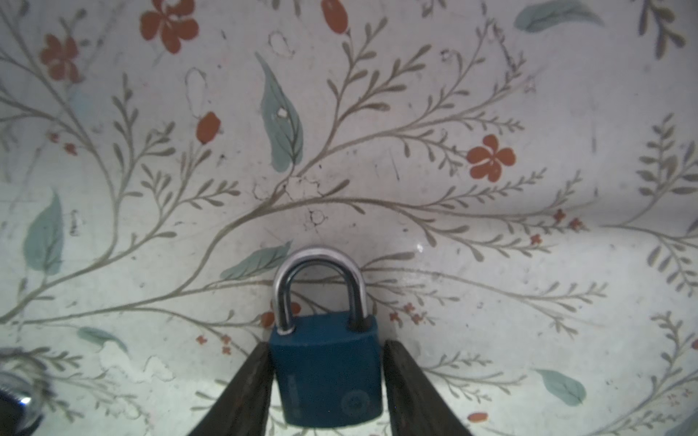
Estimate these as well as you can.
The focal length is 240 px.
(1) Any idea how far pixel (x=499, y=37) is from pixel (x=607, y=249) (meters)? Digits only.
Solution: 0.077
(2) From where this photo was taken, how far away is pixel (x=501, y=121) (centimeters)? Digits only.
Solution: 7.6
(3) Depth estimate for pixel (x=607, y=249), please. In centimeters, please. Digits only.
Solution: 8.4
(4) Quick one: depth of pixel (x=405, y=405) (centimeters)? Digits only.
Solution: 7.3
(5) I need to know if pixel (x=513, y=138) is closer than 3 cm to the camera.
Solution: no
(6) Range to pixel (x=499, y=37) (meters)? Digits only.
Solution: 0.071
